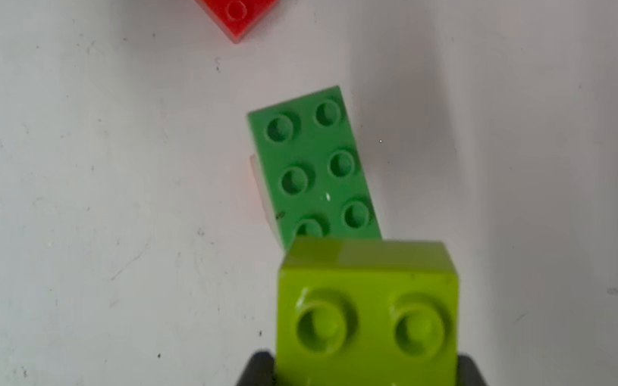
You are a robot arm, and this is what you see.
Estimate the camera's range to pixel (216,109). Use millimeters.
Roughly 257 mm from the viewpoint.
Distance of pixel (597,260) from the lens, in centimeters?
It's 29.8 cm away.
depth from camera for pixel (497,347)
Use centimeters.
29.1 cm.
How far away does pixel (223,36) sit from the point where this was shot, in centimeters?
I'd say 25.5 cm.
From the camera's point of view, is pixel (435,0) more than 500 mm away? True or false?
False.
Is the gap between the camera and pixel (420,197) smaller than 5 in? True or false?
False.
